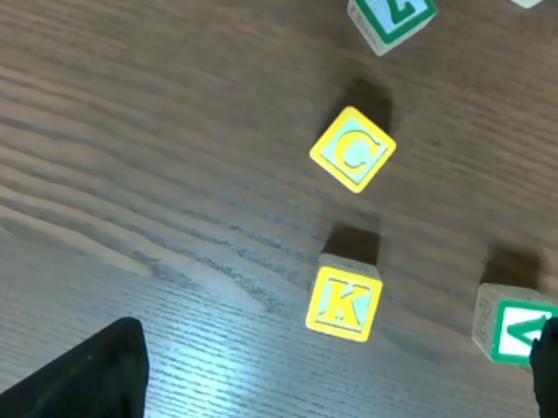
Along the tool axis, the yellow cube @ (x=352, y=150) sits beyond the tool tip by fifteen centimetres.
